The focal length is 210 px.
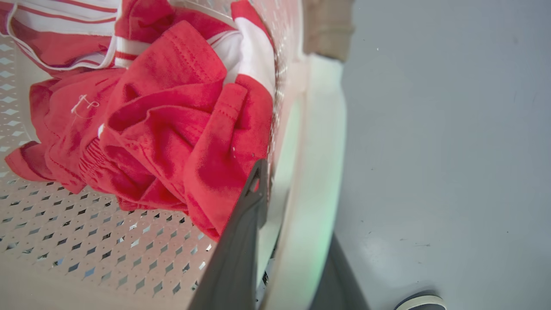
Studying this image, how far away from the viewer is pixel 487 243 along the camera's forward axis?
0.421 metres

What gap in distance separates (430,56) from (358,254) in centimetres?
40.7

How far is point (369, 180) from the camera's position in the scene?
40.3 cm

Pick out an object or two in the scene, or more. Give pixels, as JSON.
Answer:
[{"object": "handle", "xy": [318, 172]}, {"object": "red clothes", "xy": [172, 142]}]

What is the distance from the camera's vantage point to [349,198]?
0.413m

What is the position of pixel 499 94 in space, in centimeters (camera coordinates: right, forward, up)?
(41.8, 37.1, 10.9)

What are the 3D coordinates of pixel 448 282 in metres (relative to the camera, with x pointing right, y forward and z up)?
(0.383, 0.443, -0.281)

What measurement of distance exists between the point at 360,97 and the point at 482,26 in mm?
247

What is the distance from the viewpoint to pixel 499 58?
0.363m

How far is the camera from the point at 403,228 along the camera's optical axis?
422mm

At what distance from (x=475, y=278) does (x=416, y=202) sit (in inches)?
9.72

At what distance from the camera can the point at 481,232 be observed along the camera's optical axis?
1.364 ft

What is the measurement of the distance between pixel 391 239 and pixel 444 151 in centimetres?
20.0

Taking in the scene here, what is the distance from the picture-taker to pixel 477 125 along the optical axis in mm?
377

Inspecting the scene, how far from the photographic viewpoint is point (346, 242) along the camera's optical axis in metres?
0.438

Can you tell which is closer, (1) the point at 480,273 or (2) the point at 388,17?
(2) the point at 388,17
